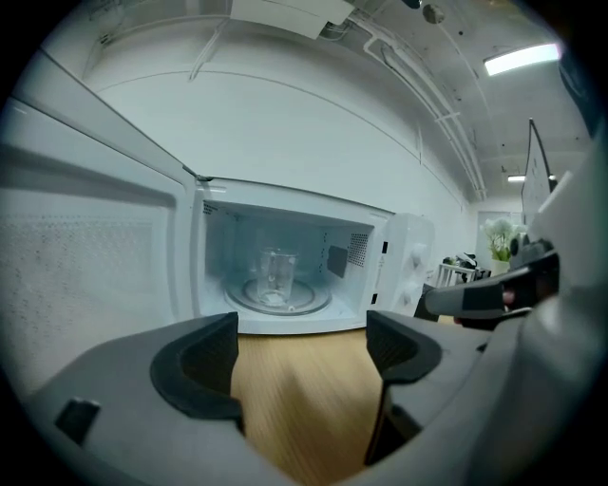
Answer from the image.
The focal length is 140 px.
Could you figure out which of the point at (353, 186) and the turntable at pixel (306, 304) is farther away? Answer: point at (353, 186)
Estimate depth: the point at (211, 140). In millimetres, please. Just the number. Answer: 709
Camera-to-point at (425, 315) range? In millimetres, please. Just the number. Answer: 266
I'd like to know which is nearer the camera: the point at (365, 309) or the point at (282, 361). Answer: point at (282, 361)
